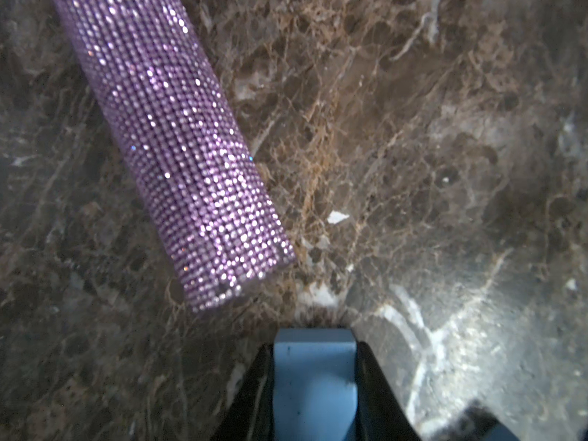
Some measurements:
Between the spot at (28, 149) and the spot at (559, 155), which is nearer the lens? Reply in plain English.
Checking the spot at (559, 155) against the spot at (28, 149), the one with less depth is the spot at (559, 155).

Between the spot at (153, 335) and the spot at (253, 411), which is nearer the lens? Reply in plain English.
Checking the spot at (253, 411) against the spot at (153, 335), the one with less depth is the spot at (253, 411).

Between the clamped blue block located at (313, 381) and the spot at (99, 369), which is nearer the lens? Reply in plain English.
Checking the spot at (99, 369) against the clamped blue block located at (313, 381), the one with less depth is the clamped blue block located at (313, 381).

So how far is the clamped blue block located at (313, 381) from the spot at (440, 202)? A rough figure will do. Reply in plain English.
The straight-line distance between the clamped blue block located at (313, 381) and the spot at (440, 202) is 3 inches.

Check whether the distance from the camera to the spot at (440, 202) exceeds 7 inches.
Nope.

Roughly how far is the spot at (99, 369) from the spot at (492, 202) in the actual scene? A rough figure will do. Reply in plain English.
The estimated distance from the spot at (492, 202) to the spot at (99, 369) is 7 inches.

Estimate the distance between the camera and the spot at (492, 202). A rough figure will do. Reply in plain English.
The spot at (492, 202) sits 4 inches from the camera.

